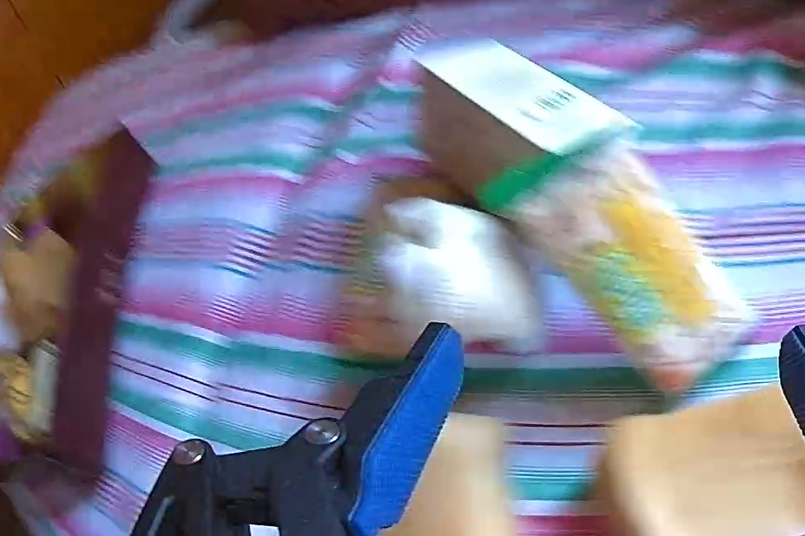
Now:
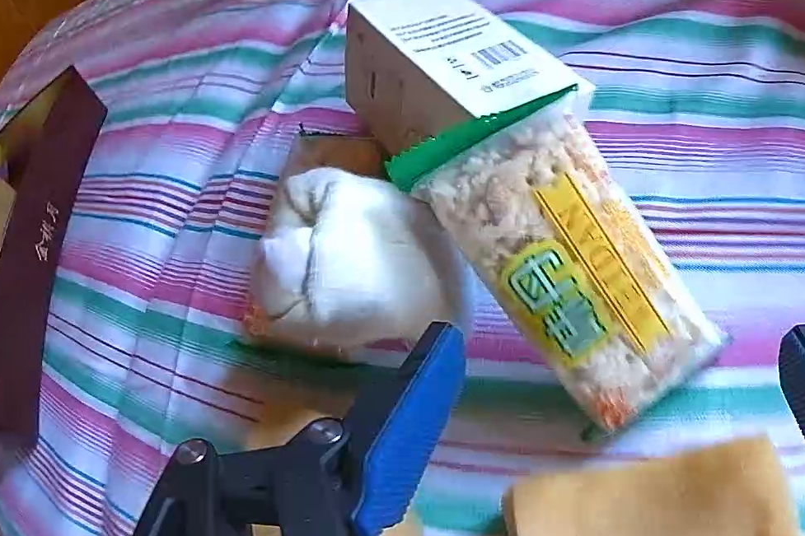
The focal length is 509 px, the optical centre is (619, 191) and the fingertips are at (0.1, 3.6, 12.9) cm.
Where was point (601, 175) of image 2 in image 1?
[649, 191]
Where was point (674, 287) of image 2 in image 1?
[713, 279]
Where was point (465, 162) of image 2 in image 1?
[541, 187]
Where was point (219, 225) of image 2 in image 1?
[301, 262]
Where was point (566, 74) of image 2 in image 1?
[610, 113]
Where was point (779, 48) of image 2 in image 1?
[781, 77]
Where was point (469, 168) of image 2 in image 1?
[546, 191]
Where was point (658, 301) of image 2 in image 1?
[702, 289]
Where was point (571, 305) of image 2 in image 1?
[637, 294]
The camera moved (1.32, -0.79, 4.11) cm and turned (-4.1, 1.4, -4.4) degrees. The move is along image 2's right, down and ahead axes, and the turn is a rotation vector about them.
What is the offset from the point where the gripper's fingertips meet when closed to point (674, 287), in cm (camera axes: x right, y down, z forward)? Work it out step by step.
Same point in image 1: (713, 279)
Lens distortion: small
Without the rotation = (713, 279) rotated by (4.1, -1.4, 4.4) degrees = (694, 248)
Disparity in y = 248 - 287 = -39 px
Pixels from centre = 248 - 191 = 57 px
Depth = (focal length · move down - pixels from centre · move ahead) / disparity = (509 · (-0.79) - 57 · 4.11) / (-39) = (-402.11 - 234.27) / (-39) = -636.38 / (-39) = 16.3 cm
Right of the camera = (x - centre x) · depth / focal length = (674 - 619) · 16.3 / 509 = 1.8 cm
Down from the camera = (y - centre y) · depth / focal length = (287 - 191) · 16.3 / 509 = 3.1 cm
From the fingertips = (right, down, depth) - fingertips = (1.8, 3.1, 16.3) - (0.1, 3.6, 12.9) = (1.7, -0.5, 3.4) cm
Would the fingertips close on that exact spot? no
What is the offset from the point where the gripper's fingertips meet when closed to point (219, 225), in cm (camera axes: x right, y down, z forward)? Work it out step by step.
Same point in image 1: (301, 262)
Lens distortion: too large to triangulate
Depth ≈ 18.3 cm
Right of the camera ≈ -18.7 cm
Down from the camera ≈ 1.6 cm
From the fingertips = (right, down, depth) - fingertips = (-18.7, 1.6, 18.3) - (0.1, 3.6, 12.9) = (-18.8, -2.0, 5.4) cm
Would the fingertips close on that exact spot? no
